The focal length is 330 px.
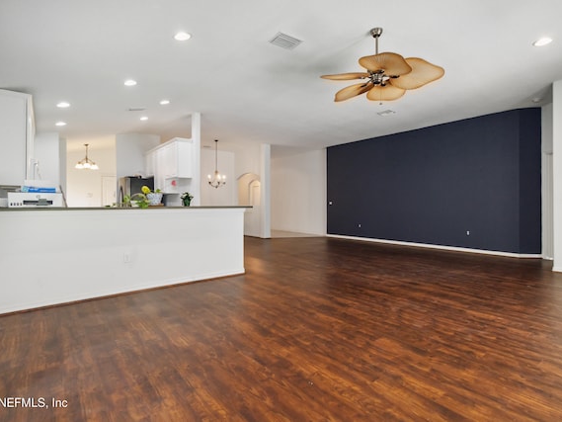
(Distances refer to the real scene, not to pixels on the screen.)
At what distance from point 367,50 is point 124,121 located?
5.03 m

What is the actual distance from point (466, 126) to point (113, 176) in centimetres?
1050

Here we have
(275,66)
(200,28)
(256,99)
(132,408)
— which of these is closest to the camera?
(132,408)

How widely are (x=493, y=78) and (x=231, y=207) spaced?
4242mm

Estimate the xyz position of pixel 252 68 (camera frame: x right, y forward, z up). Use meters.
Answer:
(-0.36, 4.12, 1.80)

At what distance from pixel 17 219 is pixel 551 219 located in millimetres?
8348

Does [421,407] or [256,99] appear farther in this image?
[256,99]

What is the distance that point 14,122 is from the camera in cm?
409

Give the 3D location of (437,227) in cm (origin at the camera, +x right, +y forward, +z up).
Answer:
(369, 777, -40)

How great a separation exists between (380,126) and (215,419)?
24.2ft

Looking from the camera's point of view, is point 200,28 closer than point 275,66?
Yes

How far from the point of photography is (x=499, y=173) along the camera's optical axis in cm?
674

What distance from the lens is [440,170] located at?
25.3 ft

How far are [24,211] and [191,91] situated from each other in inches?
108

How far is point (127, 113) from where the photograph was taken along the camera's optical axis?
19.5 feet

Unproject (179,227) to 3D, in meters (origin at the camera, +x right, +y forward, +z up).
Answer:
(-1.39, 4.42, -0.23)

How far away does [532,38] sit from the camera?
3569 mm

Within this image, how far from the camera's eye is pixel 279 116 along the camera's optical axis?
6496mm

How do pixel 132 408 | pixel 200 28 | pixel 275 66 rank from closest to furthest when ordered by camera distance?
pixel 132 408, pixel 200 28, pixel 275 66

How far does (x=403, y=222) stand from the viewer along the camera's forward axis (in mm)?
8464

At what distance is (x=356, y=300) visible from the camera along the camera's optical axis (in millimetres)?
3609

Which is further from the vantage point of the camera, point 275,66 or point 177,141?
point 177,141

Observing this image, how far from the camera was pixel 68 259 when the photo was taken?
11.7 ft
